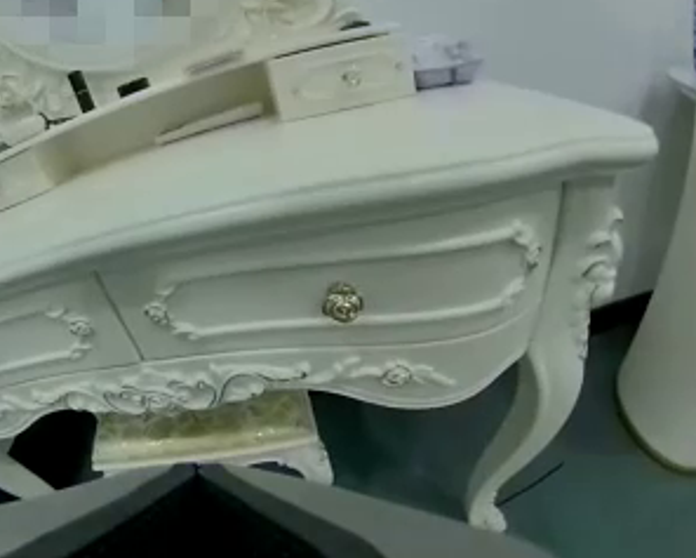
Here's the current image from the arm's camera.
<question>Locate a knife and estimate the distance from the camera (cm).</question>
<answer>Not in frame.</answer>
